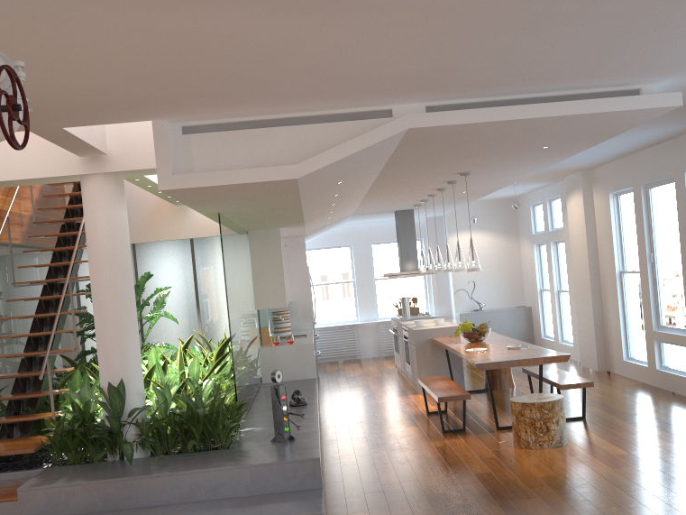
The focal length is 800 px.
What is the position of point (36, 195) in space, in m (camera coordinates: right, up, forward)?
(-3.53, 0.71, 9.29)

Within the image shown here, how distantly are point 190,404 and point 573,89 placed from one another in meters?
3.66

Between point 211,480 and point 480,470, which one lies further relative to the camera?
point 480,470

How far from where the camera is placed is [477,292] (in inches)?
574

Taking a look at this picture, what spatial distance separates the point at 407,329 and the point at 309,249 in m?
4.72

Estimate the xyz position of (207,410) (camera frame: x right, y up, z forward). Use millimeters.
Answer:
(-1137, -1289, 6701)

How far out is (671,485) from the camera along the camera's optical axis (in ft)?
17.5

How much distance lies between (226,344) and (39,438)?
8.81 ft

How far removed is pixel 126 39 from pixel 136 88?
86 cm

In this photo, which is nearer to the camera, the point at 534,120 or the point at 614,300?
the point at 534,120

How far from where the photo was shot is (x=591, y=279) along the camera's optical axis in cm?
1070

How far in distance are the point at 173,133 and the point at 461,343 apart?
5.04 meters

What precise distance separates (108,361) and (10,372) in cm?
268

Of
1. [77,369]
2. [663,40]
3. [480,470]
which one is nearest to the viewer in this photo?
[663,40]

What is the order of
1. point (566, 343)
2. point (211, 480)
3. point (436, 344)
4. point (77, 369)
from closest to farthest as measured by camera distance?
1. point (211, 480)
2. point (77, 369)
3. point (436, 344)
4. point (566, 343)

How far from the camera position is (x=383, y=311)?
15.1 metres

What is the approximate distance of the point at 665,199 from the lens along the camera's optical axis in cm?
870

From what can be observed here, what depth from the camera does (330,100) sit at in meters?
4.96

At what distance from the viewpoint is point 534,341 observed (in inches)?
558

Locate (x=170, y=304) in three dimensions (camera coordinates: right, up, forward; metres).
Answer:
(-2.26, -0.62, 10.51)

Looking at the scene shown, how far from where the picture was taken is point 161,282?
10.5 metres

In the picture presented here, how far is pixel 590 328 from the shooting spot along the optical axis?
10826 mm

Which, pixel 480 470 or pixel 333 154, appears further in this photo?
pixel 480 470
